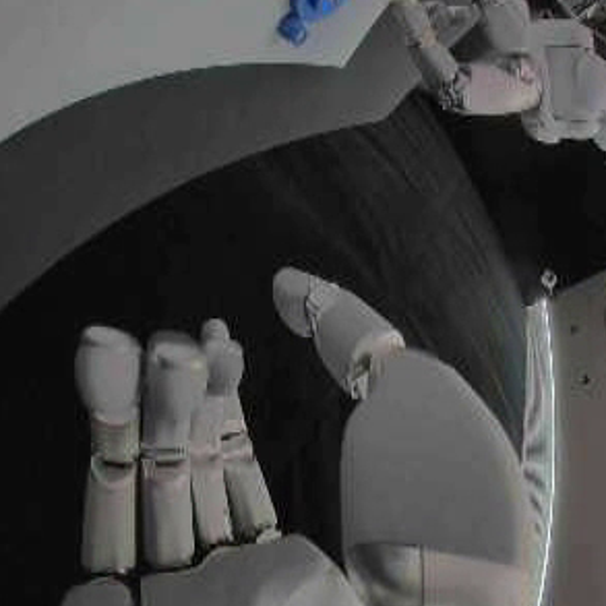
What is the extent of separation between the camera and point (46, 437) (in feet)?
0.592

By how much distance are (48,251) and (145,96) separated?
5.55 inches

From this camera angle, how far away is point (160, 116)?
203 mm

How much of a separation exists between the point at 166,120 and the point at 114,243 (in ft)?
0.414

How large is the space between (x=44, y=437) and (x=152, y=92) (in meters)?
0.264

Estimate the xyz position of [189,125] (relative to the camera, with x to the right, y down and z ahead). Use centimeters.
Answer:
(-10.5, -14.3, 24.2)

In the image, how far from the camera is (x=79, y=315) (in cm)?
22.7

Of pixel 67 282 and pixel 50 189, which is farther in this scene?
pixel 67 282

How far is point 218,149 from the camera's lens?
0.321 meters

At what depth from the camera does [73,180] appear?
0.169 metres

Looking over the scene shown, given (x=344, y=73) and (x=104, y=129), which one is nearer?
(x=104, y=129)

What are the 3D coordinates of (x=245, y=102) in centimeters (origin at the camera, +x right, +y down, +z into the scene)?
(-5.9, -18.0, 28.2)

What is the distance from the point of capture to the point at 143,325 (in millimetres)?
276

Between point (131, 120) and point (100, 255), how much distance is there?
5.18 inches

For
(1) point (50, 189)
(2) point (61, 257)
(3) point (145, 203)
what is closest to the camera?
(1) point (50, 189)

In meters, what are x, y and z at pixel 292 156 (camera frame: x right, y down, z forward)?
(-0.016, -0.211, 0.481)

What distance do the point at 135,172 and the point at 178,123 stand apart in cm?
5.5

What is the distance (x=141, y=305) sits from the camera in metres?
0.278

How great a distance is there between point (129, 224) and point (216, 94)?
0.150m

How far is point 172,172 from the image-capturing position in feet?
0.929

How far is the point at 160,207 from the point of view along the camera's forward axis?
1.016 feet

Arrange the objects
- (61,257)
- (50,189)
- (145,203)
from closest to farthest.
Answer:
(50,189), (61,257), (145,203)

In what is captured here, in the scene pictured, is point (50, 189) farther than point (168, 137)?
No
